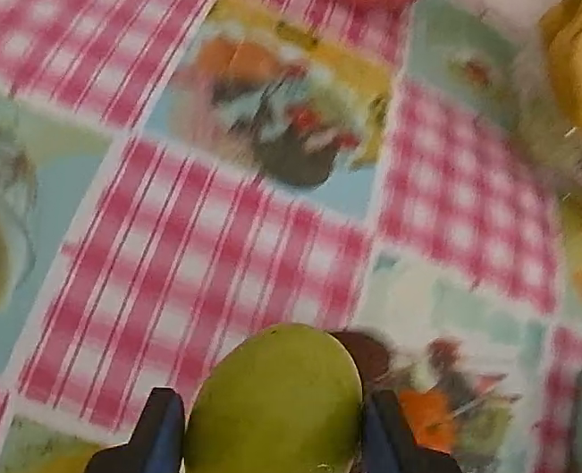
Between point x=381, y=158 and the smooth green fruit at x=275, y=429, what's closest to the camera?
the smooth green fruit at x=275, y=429

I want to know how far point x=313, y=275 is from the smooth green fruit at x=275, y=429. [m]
0.145 m

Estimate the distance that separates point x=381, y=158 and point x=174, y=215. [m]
0.116 m

